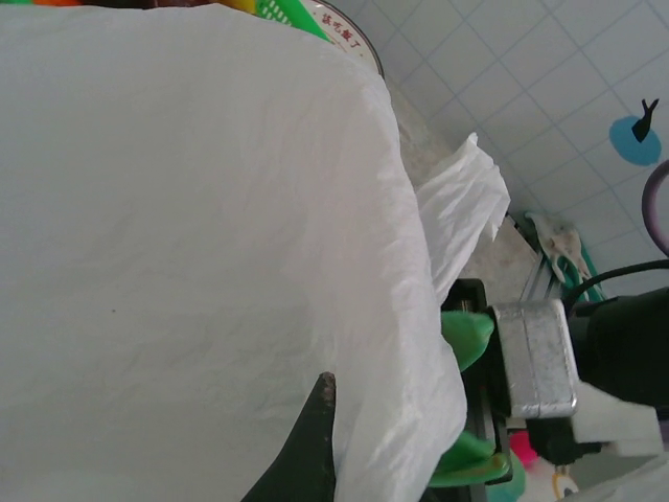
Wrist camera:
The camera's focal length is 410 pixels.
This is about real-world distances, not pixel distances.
Question: What is the Euclidean distance between point (x=645, y=231) and point (x=658, y=278)?
Answer: 8.6 cm

Question: Estimate the distance from the camera to point (x=628, y=115).
Answer: 57.2 cm

Question: Give the depth of point (x=501, y=263) relative to the camera.
Answer: 62.1 cm

Question: Could you estimate how far point (x=658, y=278) is from the camera?
Answer: 66.7 cm

